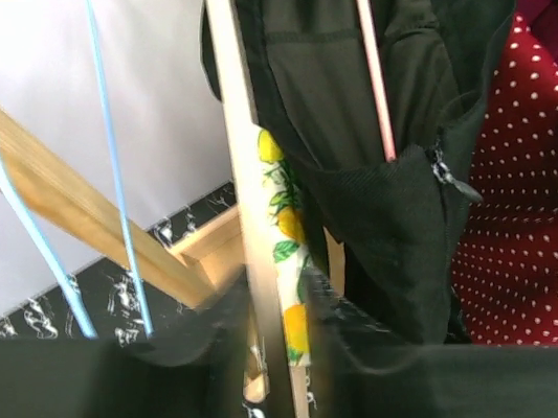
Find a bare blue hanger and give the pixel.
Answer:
(116, 178)

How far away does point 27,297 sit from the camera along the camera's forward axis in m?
0.638

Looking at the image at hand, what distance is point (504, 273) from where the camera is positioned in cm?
28.8

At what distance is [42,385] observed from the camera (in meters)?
0.032

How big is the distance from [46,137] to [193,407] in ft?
1.578

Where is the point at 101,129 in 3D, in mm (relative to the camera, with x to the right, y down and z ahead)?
(-207, -93, 479)

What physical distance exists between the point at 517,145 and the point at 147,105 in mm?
394

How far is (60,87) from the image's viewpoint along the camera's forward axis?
16.40 inches

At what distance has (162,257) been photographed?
0.354m

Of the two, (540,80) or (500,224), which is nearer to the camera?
(540,80)

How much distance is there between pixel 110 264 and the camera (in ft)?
2.128

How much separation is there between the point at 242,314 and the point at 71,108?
1.392ft

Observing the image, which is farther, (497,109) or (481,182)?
(481,182)

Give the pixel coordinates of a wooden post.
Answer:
[242,178]

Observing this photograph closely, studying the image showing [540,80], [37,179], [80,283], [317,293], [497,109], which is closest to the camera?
[317,293]

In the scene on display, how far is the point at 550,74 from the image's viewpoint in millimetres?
229

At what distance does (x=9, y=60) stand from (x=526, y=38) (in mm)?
415

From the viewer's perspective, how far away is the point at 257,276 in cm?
12.0

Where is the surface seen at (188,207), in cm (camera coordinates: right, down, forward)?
(-14.8, -0.2, 67.5)
